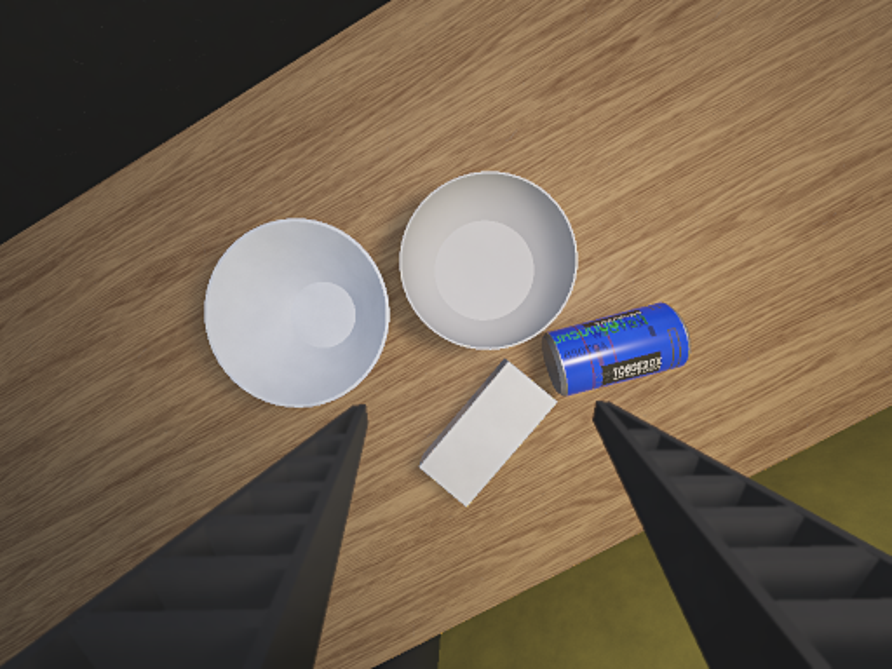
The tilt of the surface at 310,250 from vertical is 35°.
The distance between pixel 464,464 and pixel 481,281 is 19.0 centimeters.
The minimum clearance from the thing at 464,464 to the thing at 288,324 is 10.4 centimeters.
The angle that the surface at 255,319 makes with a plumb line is 36°.
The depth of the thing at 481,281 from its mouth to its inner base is 6.4 centimeters.
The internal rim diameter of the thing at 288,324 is 16.8 centimeters.
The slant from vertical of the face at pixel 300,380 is 35°.
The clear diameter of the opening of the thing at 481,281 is 15.6 centimeters.
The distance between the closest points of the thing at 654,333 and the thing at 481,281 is 1.5 centimeters.
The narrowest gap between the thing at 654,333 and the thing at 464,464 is 0.7 centimeters.
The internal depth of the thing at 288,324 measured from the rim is 6.8 centimeters.
